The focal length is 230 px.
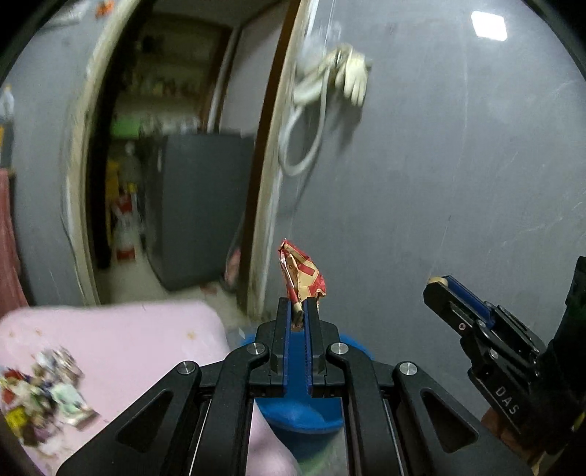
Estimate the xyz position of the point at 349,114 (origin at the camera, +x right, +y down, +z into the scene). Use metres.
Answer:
(0.196, -0.471, 0.681)

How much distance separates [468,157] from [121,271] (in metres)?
1.795

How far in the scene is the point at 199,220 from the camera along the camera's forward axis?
106.0 cm

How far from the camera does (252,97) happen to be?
3.783 ft

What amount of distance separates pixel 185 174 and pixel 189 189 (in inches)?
3.04

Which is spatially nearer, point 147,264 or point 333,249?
point 333,249

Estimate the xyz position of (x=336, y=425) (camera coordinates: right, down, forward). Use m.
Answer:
(0.060, 0.260, 0.246)

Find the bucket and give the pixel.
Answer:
[293, 410]

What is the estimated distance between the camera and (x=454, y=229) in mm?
493

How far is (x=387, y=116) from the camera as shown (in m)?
0.583

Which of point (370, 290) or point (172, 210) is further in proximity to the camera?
point (172, 210)

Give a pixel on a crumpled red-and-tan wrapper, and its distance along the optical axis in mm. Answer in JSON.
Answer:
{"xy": [302, 273], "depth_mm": 137}

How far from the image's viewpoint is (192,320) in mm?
296

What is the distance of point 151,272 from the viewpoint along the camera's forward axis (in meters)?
1.234

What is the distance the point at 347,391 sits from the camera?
0.200 ft

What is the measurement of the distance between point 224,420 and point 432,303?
13.6cm

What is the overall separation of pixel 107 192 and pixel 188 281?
84.2 cm

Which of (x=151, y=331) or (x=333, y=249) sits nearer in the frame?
(x=151, y=331)

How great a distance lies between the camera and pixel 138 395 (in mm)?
157
